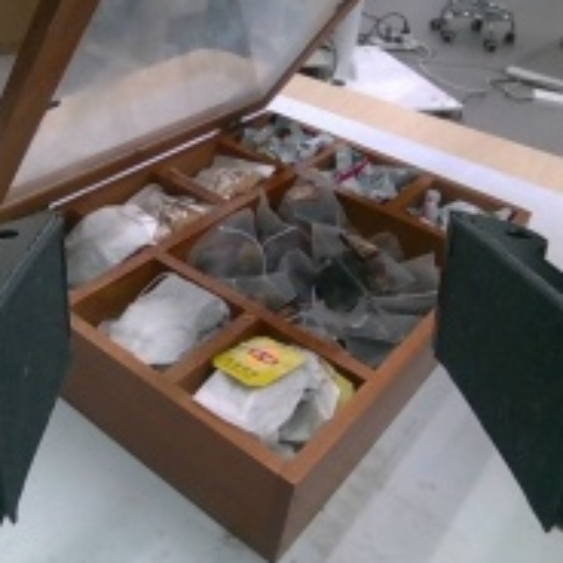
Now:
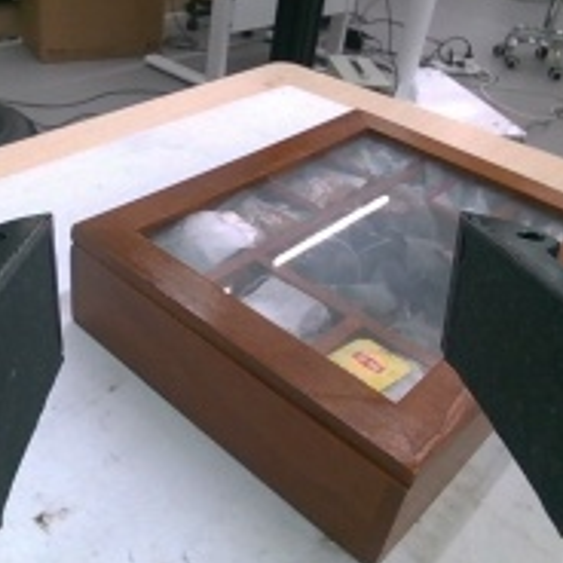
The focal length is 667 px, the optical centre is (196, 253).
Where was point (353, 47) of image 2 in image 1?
hidden
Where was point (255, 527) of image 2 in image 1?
[158, 530]
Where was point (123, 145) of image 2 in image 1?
hidden
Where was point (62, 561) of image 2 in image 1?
out of view
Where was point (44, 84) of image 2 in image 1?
out of view
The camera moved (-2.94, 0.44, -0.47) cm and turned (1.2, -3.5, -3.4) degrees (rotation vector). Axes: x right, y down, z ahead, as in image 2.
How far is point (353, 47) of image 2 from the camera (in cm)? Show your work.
Match in image 1: hidden, so can't triangulate
Estimated depth ≈ 286.4 cm
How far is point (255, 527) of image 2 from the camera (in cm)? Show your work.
Match in image 1: (158, 530)
Lens distortion: small
Corrected for the turn = (158, 530) rotated by (-1.2, 3.5, 3.4) degrees = (182, 544)
Disparity in x = 182 - 255 = -73 px
Pixels from centre = 182 - 196 = -14 px
Depth = (focal length * move right - pixels from centre * move ahead) / disparity = (667 * (-2.94) - (-14) * (-0.47)) / (-73) = (-1960.98 - 6.58) / (-73) = -1967.56 / (-73) = 27.0 cm
